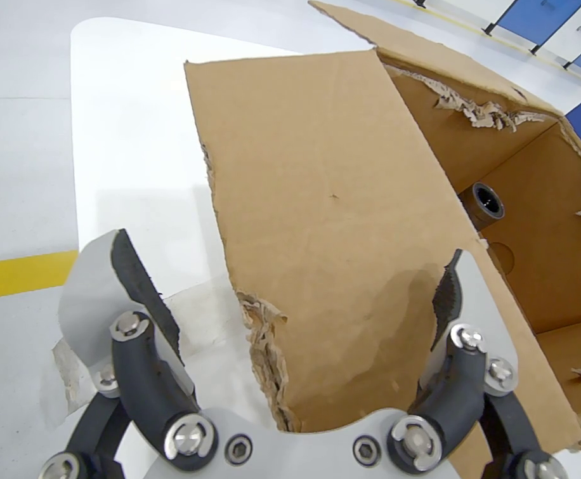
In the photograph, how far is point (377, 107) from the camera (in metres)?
0.163

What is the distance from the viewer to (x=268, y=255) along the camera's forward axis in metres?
0.121

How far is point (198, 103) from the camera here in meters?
0.150

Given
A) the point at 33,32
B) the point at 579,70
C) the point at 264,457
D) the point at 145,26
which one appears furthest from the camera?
the point at 579,70

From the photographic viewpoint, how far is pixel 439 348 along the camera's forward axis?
3.21 inches

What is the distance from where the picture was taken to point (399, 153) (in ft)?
0.495

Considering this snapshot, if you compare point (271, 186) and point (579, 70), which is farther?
point (579, 70)

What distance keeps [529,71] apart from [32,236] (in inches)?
208.84

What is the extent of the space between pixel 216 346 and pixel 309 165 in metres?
0.158

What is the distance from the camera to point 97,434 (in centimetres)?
7.1

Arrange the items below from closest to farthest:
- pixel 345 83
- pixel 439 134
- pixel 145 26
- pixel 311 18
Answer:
pixel 345 83, pixel 439 134, pixel 145 26, pixel 311 18

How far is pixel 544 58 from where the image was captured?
4.295 meters

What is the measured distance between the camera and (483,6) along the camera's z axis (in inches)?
133.53

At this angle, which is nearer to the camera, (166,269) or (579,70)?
(166,269)

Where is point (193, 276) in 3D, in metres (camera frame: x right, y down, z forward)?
(-0.078, 0.030, 0.246)

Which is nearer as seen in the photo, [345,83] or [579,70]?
[345,83]

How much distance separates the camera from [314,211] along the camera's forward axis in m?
0.130

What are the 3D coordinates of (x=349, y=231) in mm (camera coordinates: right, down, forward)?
(25, -3, 128)

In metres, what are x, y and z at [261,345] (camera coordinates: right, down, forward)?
(-0.011, 0.039, 0.112)

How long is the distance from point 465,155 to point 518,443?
1.118 feet

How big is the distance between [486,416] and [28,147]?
1275mm

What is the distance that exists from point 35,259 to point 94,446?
3.236ft

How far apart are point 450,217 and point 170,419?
0.136m
